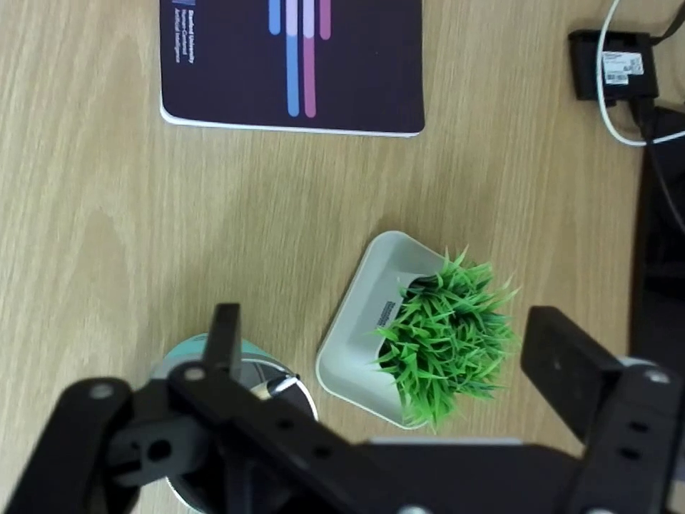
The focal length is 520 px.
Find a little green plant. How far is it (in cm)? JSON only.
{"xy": [452, 343], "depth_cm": 34.2}
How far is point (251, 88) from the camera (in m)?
0.378
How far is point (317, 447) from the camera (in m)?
0.086
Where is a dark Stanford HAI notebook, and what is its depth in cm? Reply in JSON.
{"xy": [295, 78], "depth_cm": 38.8}
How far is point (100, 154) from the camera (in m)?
0.354
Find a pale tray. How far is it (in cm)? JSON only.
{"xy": [344, 360], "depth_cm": 41.0}
